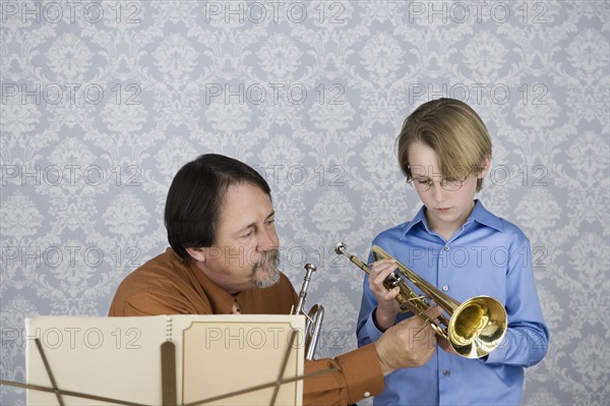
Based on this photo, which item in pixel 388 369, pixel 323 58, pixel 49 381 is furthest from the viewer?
pixel 323 58

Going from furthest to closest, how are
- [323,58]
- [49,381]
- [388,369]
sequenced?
[323,58], [388,369], [49,381]

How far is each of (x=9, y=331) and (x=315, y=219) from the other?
135cm

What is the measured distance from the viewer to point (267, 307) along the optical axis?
88.5 inches

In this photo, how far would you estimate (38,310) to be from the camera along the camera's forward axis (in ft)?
10.2

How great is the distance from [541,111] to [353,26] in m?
0.85

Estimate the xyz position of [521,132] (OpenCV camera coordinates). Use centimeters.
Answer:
(89, -29, 306)

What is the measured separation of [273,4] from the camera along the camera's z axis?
9.93 ft

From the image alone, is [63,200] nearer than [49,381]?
No

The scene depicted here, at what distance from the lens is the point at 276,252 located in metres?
2.02

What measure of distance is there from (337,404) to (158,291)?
0.50 metres

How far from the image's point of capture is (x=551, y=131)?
308cm

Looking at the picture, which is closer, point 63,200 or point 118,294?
point 118,294

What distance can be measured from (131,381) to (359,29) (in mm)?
2042

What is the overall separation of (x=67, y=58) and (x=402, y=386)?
1944 millimetres

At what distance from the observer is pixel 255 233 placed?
200 centimetres

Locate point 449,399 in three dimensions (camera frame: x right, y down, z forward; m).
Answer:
(0.38, 0.52, 1.96)

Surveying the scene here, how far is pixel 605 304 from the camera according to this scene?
3146 millimetres

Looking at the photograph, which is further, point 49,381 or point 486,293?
point 486,293

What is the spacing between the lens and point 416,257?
2092 millimetres

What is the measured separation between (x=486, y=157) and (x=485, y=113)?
3.58 feet

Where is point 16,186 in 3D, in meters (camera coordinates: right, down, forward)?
(-1.19, -0.07, 3.06)

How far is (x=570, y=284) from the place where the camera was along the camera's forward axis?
3131 mm
